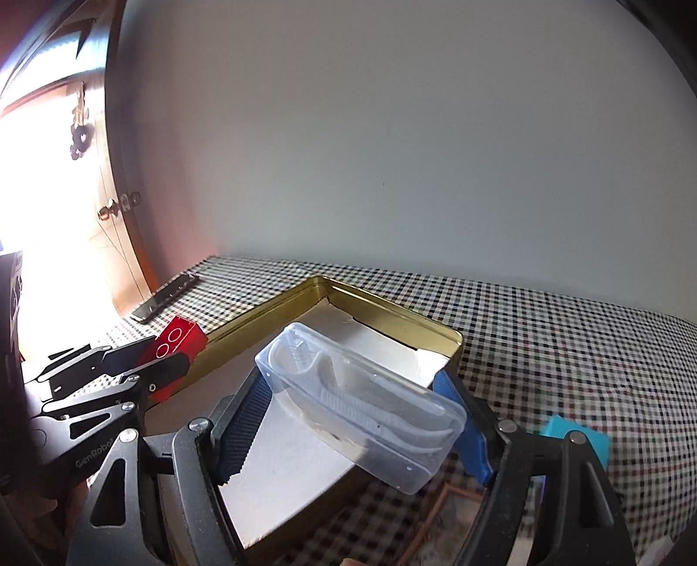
real distance the gold tin at <392, 311> to the tablecloth at <566, 330> (inches): 8.7
real distance the surface at <541, 119> to the surface at <282, 150> (inches): 15.1
real distance the surface at <529, 358> to the surface at <212, 209> (inches): 24.8
real distance the surface at <413, 292> to the surface at <472, 236> (inches): 4.5
the gold tin at <392, 311> depth from viewpoint (inches): 10.0
estimated depth of the tablecloth at <566, 330> (inches): 9.6
viewer distance to the surface at <282, 150> (inches): 14.9
the surface at <212, 209> distance to camera (inches): 20.3
